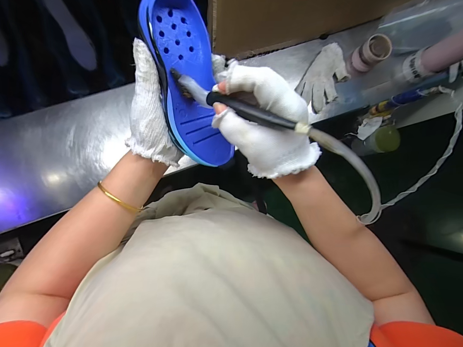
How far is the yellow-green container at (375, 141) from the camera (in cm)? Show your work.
Endpoints: (351, 148), (400, 135)
True size ≈ 15.6 cm
Size in the image = √((400 − 351)² + (148 − 135)²) = 51 px
Focal length ≈ 230 px
Depth = focal length × true size / size in the image = 230 × 15.6 / 51 = 70.4 cm
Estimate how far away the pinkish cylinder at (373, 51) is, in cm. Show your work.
Endpoints: (351, 69), (389, 38)
True size ≈ 12.8 cm
Size in the image = √((389 − 351)² + (69 − 38)²) = 49 px
Depth = focal length × true size / size in the image = 230 × 12.8 / 49 = 60.1 cm
